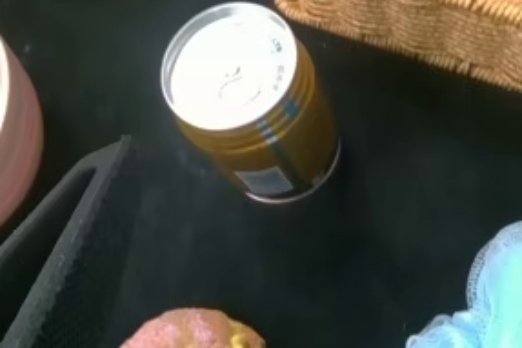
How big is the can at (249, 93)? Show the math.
Physical size ≈ 10.3 cm
Edges: (183, 27), (330, 174)
Size in pixels = √((330 − 183)² + (174 − 27)²) = 208 px
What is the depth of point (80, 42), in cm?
38.2
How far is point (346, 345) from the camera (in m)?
0.286
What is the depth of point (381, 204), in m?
0.305
